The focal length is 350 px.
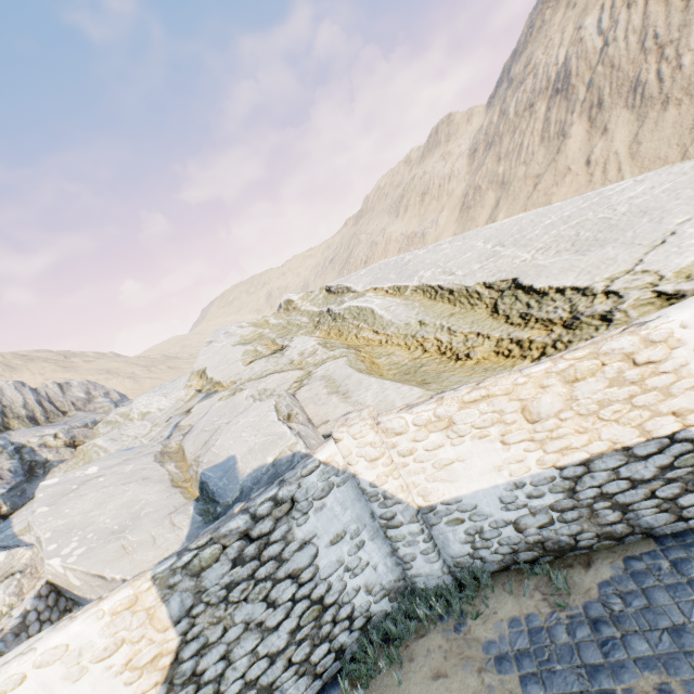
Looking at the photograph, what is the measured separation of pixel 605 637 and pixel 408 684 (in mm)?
2573

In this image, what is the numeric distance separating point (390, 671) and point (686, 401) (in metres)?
5.45

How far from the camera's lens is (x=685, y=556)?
14.9 feet

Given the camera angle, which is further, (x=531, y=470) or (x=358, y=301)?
(x=358, y=301)

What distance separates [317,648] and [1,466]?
17.2 m

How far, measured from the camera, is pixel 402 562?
5734mm

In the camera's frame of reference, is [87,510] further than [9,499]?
No

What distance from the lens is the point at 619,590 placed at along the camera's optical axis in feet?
14.9

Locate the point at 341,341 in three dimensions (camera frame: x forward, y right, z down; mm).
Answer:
(11312, -194, -194)

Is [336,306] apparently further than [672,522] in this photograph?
Yes

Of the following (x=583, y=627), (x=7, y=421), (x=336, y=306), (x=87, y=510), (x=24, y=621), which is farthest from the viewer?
(x=7, y=421)

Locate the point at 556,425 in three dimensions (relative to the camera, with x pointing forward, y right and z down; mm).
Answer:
(4867, 2943, 1103)

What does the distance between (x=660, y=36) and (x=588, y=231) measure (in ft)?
139

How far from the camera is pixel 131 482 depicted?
24.6ft

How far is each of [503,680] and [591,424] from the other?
3.38 meters

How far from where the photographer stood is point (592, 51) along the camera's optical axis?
39.6 m

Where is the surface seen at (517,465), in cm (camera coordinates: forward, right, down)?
(511, 252, 175)

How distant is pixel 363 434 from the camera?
5316 mm

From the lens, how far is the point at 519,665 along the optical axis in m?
4.30

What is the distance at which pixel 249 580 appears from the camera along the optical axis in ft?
16.3

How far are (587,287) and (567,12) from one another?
70328mm

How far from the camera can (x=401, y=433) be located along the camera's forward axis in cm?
535

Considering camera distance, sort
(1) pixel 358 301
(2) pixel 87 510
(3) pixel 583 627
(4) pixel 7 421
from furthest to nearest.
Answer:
1. (4) pixel 7 421
2. (1) pixel 358 301
3. (2) pixel 87 510
4. (3) pixel 583 627
